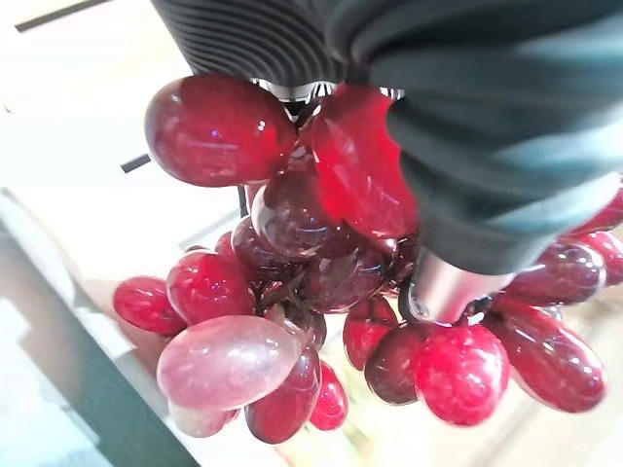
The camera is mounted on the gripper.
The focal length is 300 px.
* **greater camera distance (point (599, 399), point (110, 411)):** point (110, 411)
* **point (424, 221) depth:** 64 mm
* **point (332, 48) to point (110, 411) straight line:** 198 mm
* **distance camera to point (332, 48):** 56 mm
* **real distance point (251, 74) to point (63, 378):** 177 mm
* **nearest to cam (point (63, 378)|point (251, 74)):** point (251, 74)
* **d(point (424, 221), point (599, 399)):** 81 mm
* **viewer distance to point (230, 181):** 80 mm
